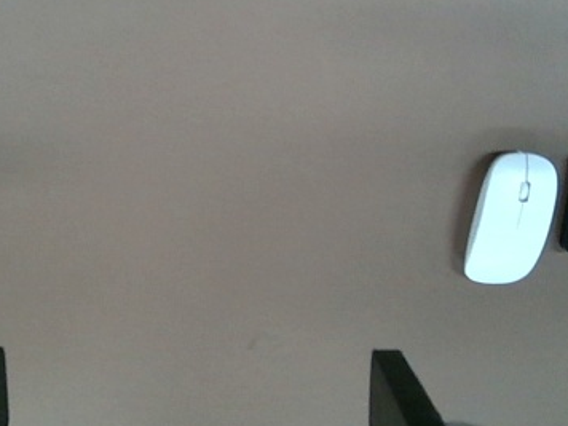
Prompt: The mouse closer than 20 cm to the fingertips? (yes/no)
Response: no

